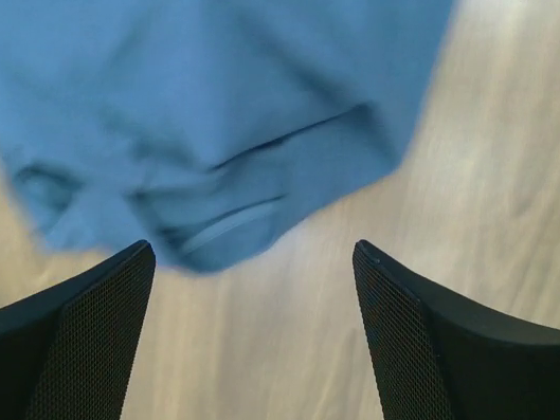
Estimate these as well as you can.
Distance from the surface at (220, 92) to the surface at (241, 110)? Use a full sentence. Measured in 3D, the distance from the surface at (241, 110) to the surface at (220, 92) is 1.5 centimetres.
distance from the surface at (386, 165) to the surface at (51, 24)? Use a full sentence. Measured in 3D, the distance from the surface at (386, 165) to the surface at (51, 24) is 20.8 centimetres.
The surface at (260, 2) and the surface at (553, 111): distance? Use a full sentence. The Euclidean distance from the surface at (260, 2) to the surface at (553, 111) measures 15.9 centimetres.
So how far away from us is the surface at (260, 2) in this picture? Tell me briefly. The depth of the surface at (260, 2) is 21.4 centimetres.
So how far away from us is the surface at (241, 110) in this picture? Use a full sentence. From the viewpoint of this photo, the surface at (241, 110) is 22.9 centimetres away.
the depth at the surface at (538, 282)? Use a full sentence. By my estimate, the surface at (538, 282) is 23.3 centimetres from the camera.
